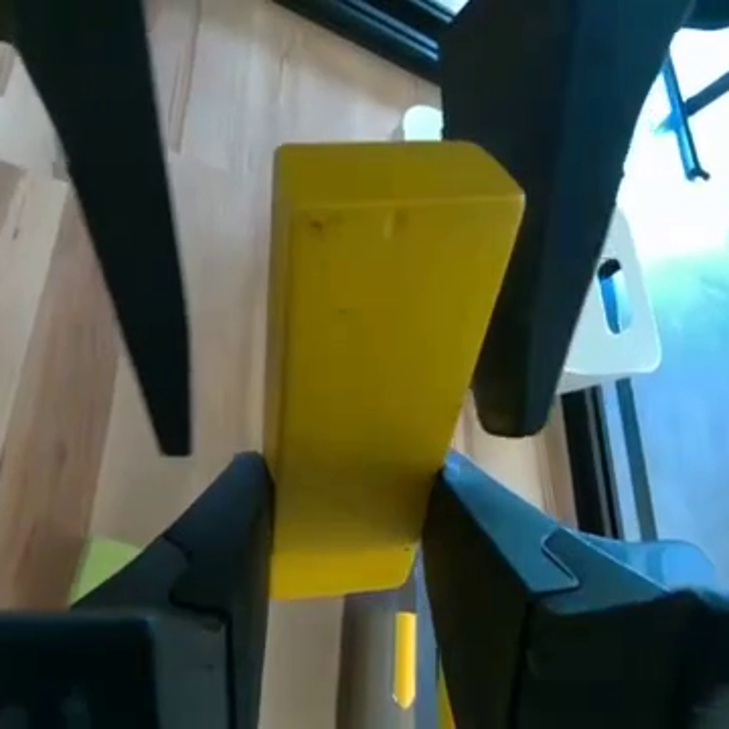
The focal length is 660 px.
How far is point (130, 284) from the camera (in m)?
0.087
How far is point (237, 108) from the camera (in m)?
0.439
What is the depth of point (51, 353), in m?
0.319
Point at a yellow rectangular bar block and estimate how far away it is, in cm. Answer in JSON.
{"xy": [383, 347], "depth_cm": 8.1}
